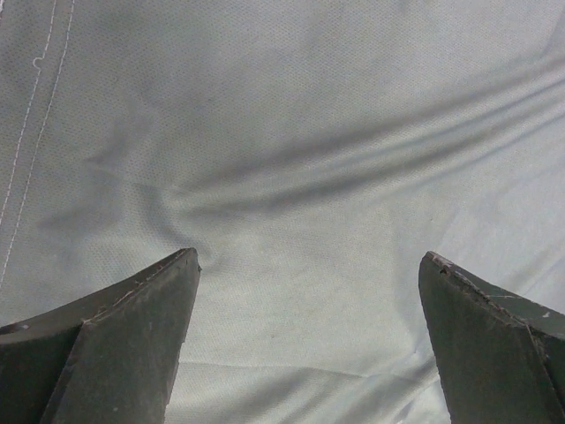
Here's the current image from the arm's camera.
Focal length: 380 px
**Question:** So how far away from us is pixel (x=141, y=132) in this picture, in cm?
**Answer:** 17.5

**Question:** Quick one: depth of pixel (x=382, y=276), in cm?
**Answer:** 24.9

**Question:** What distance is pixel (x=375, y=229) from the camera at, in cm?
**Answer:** 23.4

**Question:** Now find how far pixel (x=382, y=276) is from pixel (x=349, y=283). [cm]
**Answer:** 2.5

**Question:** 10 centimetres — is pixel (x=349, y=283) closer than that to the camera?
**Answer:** no

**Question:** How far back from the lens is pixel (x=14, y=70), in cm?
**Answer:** 15.4

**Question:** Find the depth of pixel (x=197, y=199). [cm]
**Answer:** 19.3

